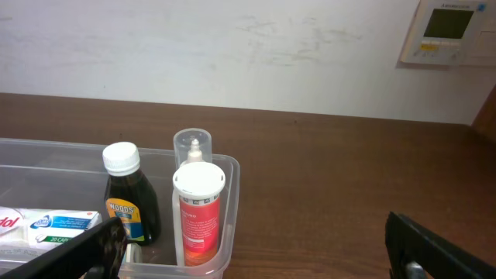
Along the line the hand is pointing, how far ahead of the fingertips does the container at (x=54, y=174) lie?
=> Roughly 15.7 centimeters.
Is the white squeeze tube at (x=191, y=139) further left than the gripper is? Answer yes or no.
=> Yes.
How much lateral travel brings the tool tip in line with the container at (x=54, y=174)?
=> Left: 20.9 centimeters.
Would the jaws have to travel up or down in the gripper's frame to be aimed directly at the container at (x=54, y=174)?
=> Down.
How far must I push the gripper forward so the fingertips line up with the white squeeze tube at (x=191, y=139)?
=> Roughly 11.1 centimeters.
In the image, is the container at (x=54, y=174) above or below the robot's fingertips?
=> Above.
